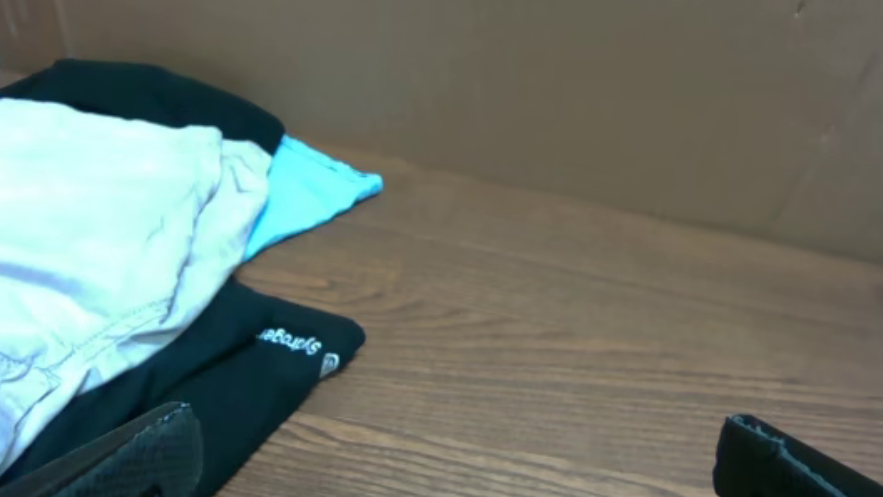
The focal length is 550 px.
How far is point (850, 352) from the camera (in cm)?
46.7
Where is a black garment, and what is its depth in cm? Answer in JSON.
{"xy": [131, 91], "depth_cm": 51.1}
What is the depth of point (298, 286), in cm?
38.6
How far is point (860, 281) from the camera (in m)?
0.595
